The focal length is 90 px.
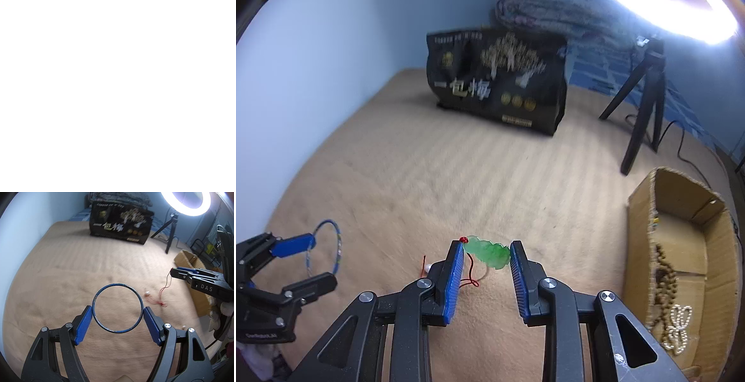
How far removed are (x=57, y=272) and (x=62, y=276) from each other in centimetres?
2.1

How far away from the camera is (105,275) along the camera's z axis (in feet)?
0.711

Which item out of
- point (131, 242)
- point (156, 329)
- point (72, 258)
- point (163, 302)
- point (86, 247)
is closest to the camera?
point (156, 329)

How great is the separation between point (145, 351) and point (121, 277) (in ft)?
0.589

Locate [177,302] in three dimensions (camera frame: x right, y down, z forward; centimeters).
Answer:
(16.8, 5.1, 21.0)

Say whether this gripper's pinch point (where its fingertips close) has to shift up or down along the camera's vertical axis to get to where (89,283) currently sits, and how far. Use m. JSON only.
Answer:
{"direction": "up", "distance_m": 0.037}

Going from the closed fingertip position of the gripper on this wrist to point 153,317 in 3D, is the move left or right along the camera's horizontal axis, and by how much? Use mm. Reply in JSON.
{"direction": "right", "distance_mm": 39}

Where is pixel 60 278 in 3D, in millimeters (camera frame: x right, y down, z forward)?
(-138, -16, 189)

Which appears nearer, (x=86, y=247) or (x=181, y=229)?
(x=86, y=247)

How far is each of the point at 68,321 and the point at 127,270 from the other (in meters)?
0.185

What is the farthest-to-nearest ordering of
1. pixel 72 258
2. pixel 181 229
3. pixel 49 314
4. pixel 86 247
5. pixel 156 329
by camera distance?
1. pixel 181 229
2. pixel 86 247
3. pixel 72 258
4. pixel 49 314
5. pixel 156 329

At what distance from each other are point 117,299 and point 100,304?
3.7 centimetres

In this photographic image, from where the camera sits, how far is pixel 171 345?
47mm

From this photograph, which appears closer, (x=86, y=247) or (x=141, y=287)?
(x=141, y=287)

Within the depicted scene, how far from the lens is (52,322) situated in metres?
0.134

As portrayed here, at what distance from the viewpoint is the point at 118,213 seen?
0.249 m

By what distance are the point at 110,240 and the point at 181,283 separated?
0.303 m

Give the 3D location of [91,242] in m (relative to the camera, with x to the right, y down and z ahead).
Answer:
(-0.093, -0.152, 0.288)

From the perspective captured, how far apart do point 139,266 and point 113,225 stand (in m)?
0.184

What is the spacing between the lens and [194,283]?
9.9cm

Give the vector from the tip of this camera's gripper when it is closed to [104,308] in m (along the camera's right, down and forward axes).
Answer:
(-0.025, 0.014, 0.042)

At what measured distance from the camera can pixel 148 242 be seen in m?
0.363

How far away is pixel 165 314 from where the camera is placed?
18.5 cm

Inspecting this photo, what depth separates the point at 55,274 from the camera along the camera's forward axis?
19.0 centimetres

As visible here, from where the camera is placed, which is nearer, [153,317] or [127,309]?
[153,317]

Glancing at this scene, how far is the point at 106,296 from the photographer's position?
7.39 inches

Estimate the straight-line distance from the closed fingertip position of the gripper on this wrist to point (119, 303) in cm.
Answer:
5.5
